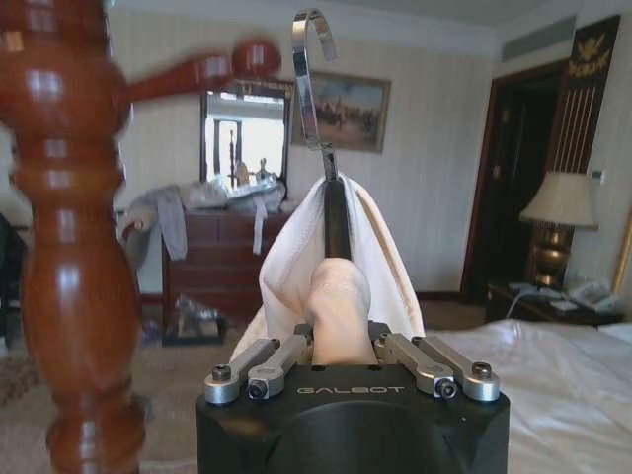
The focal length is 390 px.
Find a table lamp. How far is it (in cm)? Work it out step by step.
Position in the image: (560, 207)
Endpoints: (534, 261), (586, 176)
Apparent size = sqrt((586 - 534)^2 + (261 - 176)^2) = 100 px
True size: about 59.1 cm
Depth = focal length * true size / apparent size = 390 * 59.1 / 100 = 230.5 cm
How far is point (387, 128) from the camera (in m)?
3.420
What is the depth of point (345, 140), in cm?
336.5
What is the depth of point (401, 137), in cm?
346.4
